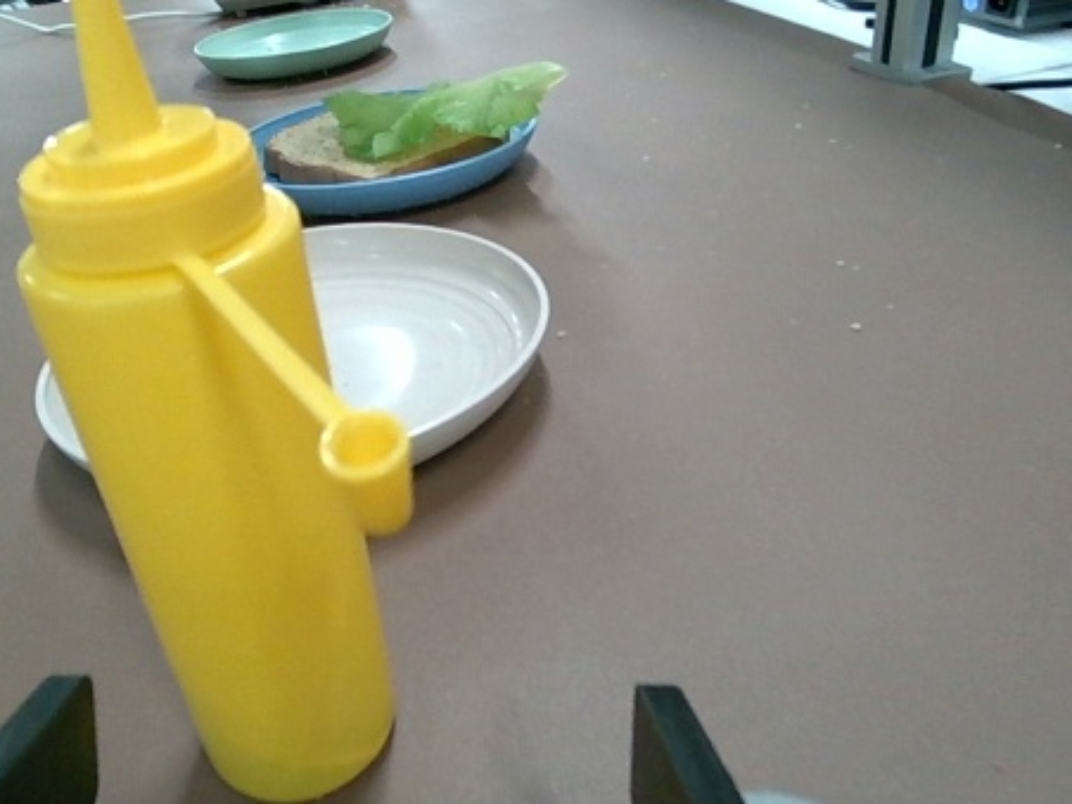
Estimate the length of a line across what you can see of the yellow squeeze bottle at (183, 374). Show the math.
Real span ≈ 4.4 cm
Opposite edges: (73, 418), (316, 322)
Span in pixels = √((316 - 73)² + (418 - 322)²) = 261 px
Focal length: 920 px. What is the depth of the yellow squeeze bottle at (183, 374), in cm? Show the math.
Distance from the camera = focal length · real span / span in pixels = 920 · 4.4 / 261 = 15.5 cm
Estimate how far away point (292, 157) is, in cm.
55.2
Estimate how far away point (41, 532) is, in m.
0.31
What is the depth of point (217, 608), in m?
0.17
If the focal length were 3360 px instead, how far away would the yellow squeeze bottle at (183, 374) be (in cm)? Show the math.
Distance from the camera = focal length · real span / span in pixels = 3360 · 4.4 / 261 = 56.6 cm
